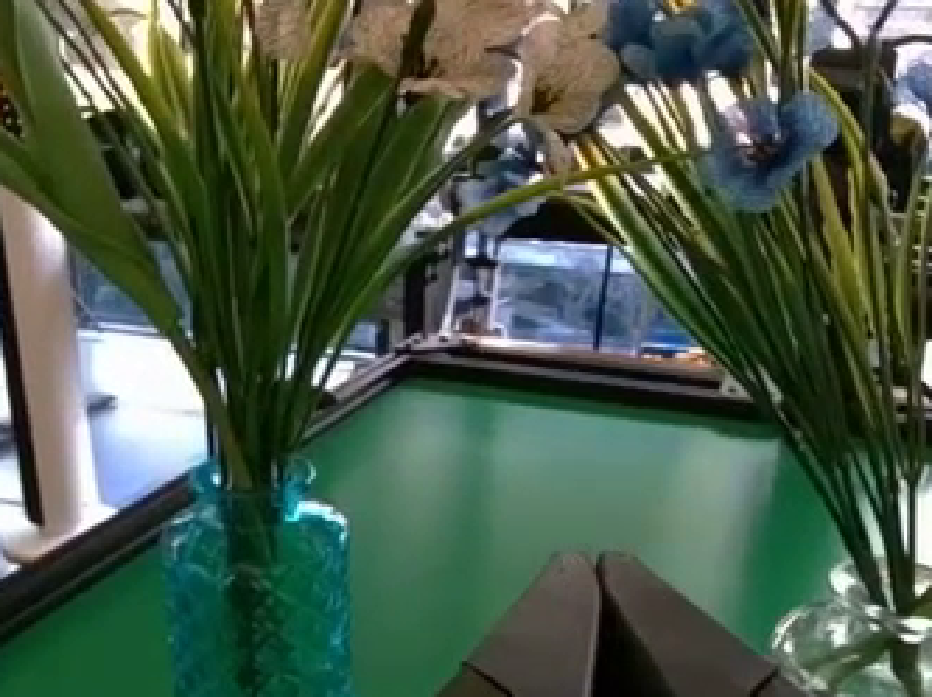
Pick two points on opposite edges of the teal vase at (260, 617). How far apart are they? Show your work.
Physical span ≈ 5.6 cm
Edges: (167, 619), (352, 616)
Span in the image = √((352 − 167)² + (619 − 616)²) = 185 px
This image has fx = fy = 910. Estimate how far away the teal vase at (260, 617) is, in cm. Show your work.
Distance = focal length × physical span / span in the image = 910 × 5.6 / 185 = 27.5 cm
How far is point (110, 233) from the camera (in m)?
0.24
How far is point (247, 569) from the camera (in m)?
0.27
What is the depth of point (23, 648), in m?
0.42
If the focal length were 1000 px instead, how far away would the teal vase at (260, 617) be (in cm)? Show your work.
Distance = focal length × physical span / span in the image = 1000 × 5.6 / 185 = 30.3 cm
